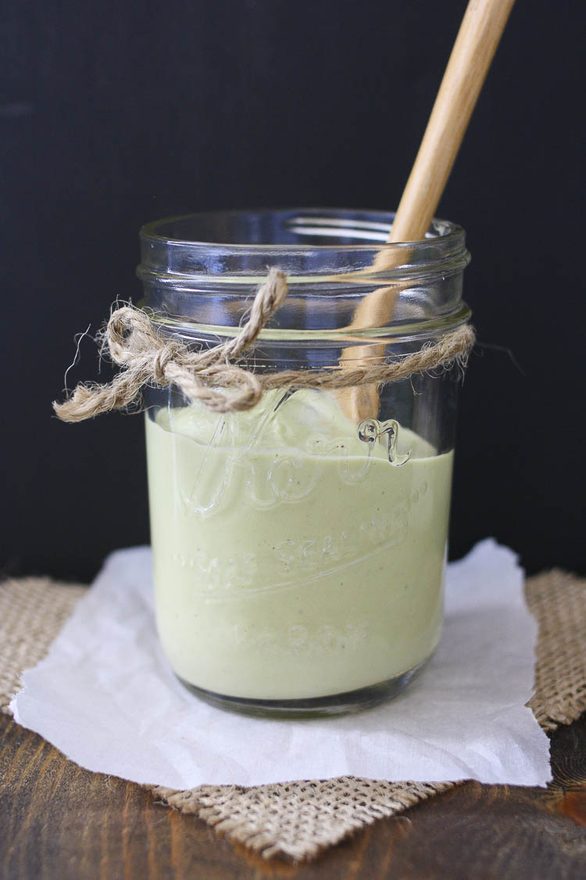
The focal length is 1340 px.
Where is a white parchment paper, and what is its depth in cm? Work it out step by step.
Location: (221, 746)
Endpoints: (15, 698), (529, 694)
Apparent size = sqrt((529 - 15)^2 + (698 - 694)^2) = 514 px
True size: about 13.5 cm
Depth = focal length * true size / apparent size = 1340 * 13.5 / 514 = 35.2 cm
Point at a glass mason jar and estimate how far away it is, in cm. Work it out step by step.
Location: (303, 463)
Endpoints: (296, 712), (313, 210)
Apparent size = sqrt((313 - 296)^2 + (712 - 210)^2) = 502 px
True size: about 12.5 cm
Depth = focal length * true size / apparent size = 1340 * 12.5 / 502 = 33.4 cm
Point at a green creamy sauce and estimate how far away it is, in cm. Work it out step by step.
Location: (294, 549)
Endpoints: (147, 443), (434, 647)
Apparent size = sqrt((434 - 147)^2 + (647 - 443)^2) = 352 px
True size: about 8.8 cm
Depth = focal length * true size / apparent size = 1340 * 8.8 / 352 = 33.5 cm
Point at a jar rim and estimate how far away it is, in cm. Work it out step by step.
Location: (316, 226)
Endpoints: (141, 229), (463, 231)
Apparent size = sqrt((463 - 141)^2 + (231 - 229)^2) = 322 px
True size: about 9.1 cm
Depth = focal length * true size / apparent size = 1340 * 9.1 / 322 = 37.9 cm
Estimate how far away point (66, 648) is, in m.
0.388
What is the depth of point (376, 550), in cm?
33.5
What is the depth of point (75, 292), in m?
0.423
